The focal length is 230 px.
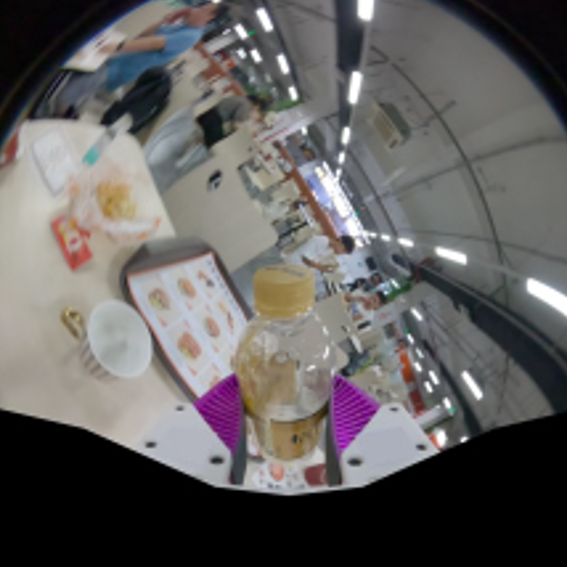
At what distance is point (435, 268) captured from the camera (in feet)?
16.898

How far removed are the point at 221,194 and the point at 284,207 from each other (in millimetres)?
2015

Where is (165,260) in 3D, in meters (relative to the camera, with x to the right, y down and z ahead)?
(-0.204, -0.039, 0.363)

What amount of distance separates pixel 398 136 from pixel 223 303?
13.996 feet

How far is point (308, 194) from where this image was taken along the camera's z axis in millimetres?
6015

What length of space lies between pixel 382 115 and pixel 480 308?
395.4 centimetres

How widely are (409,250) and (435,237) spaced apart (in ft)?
6.511

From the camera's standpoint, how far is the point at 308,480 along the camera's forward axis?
38.4 cm

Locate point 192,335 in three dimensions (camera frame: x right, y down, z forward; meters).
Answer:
(-0.149, 0.083, 0.350)

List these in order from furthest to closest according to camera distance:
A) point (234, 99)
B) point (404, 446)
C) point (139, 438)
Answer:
point (234, 99), point (139, 438), point (404, 446)

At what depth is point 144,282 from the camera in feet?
1.007

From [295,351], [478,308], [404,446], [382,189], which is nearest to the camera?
[404,446]

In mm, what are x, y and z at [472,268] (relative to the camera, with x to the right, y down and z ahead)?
(3792, -302, 3456)

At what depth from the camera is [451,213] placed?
3445mm

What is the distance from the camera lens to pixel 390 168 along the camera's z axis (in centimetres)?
478.0

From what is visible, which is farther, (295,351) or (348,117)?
(348,117)

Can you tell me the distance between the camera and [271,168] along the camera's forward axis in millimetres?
2954

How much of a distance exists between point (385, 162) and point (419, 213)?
1.545 metres

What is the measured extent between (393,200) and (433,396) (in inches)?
248.34

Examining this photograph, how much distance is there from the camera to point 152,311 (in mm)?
297

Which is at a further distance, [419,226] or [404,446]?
[419,226]

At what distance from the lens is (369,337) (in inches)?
247.81
